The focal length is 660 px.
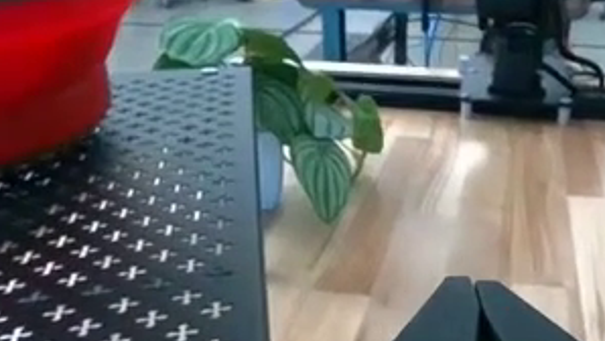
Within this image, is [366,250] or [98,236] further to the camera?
[366,250]

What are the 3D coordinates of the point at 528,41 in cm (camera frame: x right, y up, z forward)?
(24.4, 14.0, 68.8)

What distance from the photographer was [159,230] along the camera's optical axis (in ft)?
0.679

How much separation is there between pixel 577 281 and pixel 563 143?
240 mm

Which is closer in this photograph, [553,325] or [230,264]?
[553,325]

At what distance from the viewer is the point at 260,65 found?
1.571 ft

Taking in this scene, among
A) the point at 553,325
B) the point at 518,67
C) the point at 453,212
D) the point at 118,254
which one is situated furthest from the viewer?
the point at 518,67

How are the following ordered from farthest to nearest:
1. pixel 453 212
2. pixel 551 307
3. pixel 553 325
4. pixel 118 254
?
pixel 453 212
pixel 551 307
pixel 118 254
pixel 553 325

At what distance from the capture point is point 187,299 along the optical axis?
0.173m

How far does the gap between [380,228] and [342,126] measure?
7.9 centimetres

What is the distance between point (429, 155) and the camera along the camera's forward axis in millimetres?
591

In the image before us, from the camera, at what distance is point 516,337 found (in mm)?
79

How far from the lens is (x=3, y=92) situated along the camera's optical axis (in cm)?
24.3

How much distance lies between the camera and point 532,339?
78 mm

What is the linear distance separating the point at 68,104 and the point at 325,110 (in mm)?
238

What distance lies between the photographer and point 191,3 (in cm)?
487.9

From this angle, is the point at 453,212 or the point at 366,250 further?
the point at 453,212

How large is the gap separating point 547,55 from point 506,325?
0.676 meters

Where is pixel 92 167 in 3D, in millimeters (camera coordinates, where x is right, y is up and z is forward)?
(-75, 1, 257)

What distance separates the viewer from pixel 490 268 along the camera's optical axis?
0.414 metres

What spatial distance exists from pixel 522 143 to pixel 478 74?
0.462 feet

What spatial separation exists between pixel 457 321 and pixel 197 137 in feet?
0.669

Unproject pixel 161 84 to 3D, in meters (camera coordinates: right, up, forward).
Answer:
(-0.069, 0.043, 0.350)
